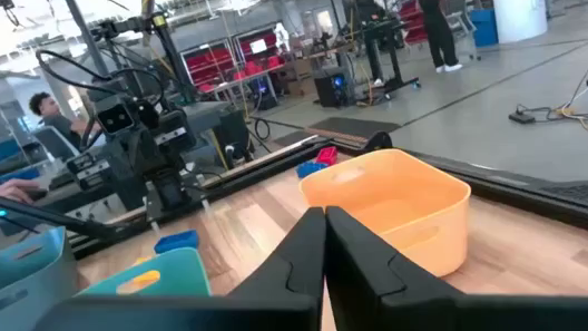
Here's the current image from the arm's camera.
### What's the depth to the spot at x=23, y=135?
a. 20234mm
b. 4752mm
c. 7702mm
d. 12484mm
b.

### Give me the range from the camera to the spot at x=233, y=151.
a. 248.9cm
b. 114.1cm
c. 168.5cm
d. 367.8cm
c.

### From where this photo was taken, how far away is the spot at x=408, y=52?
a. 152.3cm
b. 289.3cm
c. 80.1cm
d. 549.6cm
d.

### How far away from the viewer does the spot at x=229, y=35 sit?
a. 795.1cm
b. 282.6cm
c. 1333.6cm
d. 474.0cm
d.

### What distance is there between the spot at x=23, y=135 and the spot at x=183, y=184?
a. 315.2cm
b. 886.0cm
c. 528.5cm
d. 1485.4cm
c.

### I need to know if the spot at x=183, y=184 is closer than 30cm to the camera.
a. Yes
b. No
b.

